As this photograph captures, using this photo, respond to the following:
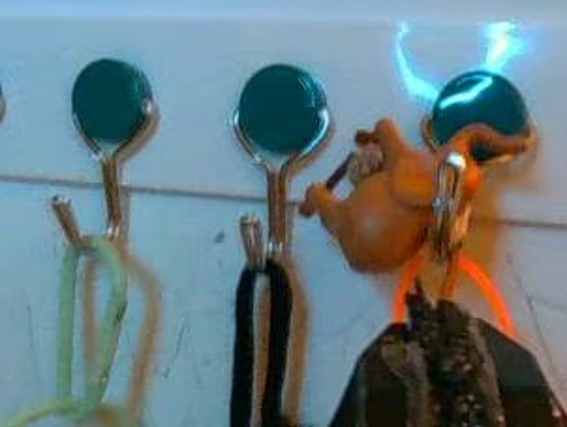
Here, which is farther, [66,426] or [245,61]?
[66,426]

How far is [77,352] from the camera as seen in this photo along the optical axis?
0.182 m

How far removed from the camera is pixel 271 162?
0.514 feet

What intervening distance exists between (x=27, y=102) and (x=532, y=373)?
13.9 cm

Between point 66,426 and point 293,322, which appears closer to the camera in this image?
point 293,322

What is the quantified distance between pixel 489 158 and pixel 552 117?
0.014m

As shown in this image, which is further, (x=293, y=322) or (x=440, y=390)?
(x=293, y=322)

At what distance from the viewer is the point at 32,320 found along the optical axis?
186mm

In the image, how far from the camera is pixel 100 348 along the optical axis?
177 mm

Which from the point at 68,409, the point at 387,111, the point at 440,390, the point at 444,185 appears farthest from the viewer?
the point at 68,409

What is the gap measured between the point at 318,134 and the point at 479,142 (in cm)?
3.3

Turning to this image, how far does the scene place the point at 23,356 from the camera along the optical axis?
0.613 ft

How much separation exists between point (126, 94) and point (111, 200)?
23mm

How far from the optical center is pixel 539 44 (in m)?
0.136

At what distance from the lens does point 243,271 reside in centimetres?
15.9

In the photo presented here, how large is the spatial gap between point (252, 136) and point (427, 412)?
0.088 metres

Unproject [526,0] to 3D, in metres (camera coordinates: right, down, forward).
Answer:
(0.045, -0.039, 0.138)

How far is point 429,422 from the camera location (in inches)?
3.12

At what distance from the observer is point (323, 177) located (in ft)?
0.501

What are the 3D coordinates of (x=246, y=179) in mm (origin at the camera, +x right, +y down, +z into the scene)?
(-7, -7, 162)

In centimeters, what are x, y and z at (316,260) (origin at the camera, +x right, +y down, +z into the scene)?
(0.7, 1.0, 15.6)

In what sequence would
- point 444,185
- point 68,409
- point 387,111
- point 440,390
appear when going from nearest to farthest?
point 440,390, point 444,185, point 387,111, point 68,409

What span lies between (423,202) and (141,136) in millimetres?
72
